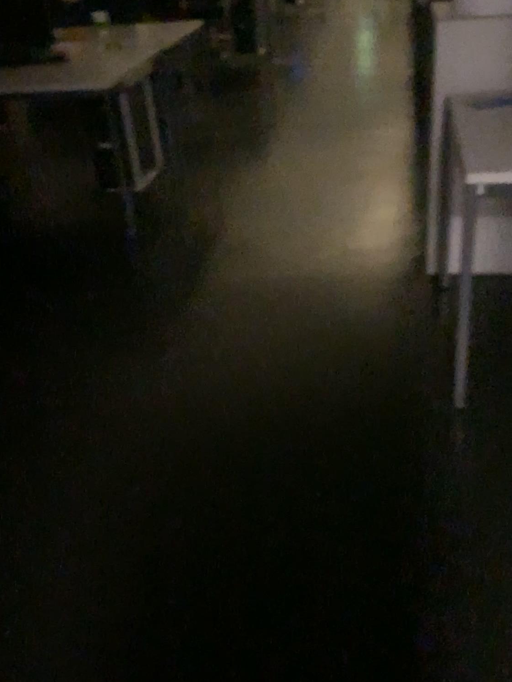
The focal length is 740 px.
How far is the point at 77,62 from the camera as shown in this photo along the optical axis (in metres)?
3.74

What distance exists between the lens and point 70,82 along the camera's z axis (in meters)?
3.37

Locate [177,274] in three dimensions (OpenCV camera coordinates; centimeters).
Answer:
(-34, -28, 316)

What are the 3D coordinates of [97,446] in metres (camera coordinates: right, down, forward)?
(-0.47, 0.31, 2.21)

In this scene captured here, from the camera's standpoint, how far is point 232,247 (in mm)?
3363

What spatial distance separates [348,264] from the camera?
3.11 metres

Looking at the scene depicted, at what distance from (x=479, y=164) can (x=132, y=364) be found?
1326mm

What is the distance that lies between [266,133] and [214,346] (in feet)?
8.42

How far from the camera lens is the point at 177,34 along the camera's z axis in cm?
431

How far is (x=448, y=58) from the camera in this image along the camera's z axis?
2.57 meters

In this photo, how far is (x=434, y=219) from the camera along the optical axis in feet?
10.6

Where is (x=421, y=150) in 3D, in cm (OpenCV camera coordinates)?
(95, -109, 421)

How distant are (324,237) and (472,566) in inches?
75.9

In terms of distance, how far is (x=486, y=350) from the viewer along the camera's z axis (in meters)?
2.44

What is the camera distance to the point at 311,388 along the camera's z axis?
2371 millimetres

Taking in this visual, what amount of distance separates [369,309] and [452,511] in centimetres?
106
